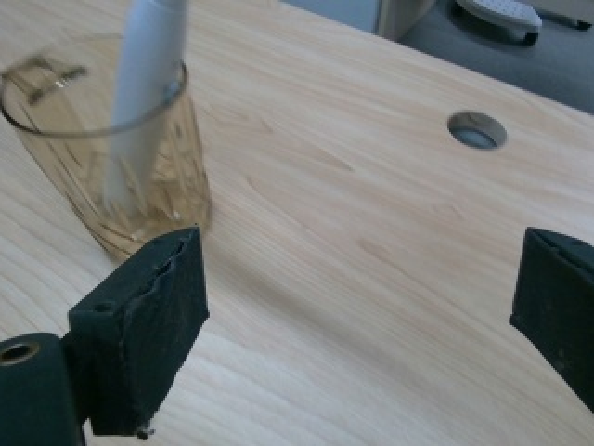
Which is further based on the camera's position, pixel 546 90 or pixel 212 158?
pixel 546 90

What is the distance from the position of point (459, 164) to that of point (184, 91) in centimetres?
21.1

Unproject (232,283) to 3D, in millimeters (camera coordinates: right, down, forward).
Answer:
(-36, 35, 236)

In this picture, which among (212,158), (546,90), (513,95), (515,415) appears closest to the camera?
(515,415)

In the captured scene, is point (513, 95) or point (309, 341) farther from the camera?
point (513, 95)

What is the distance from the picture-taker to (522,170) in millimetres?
299

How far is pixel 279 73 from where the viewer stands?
368 mm

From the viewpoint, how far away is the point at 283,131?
319 millimetres

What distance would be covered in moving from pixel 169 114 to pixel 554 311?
15.9 cm

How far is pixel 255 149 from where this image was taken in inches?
12.03

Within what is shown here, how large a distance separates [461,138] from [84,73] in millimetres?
268

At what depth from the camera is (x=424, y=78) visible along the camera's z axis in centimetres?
37.0

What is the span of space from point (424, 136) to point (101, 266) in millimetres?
248

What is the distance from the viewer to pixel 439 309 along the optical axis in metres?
0.23

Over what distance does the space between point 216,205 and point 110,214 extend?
3.18 inches

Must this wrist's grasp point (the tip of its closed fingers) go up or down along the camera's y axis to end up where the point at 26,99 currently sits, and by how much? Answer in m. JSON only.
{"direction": "up", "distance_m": 0.064}

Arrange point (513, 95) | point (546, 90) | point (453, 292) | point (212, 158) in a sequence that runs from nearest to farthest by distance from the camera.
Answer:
point (453, 292), point (212, 158), point (513, 95), point (546, 90)

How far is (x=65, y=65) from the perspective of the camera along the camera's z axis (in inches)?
8.23

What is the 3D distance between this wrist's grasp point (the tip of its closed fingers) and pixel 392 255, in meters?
0.14

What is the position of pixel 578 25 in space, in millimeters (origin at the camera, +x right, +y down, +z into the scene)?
(1282, -903, 1735)

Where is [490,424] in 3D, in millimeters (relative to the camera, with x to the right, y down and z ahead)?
(95, 98, 189)

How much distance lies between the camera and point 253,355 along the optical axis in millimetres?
211

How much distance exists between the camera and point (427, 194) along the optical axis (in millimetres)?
282

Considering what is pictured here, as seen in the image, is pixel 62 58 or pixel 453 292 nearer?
pixel 62 58

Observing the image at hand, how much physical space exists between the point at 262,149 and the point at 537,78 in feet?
5.14

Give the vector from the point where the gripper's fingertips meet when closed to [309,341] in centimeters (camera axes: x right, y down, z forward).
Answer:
(-1.0, 5.7, 10.4)

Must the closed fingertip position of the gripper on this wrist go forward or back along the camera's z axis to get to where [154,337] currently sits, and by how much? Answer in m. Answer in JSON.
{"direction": "back", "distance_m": 0.038}
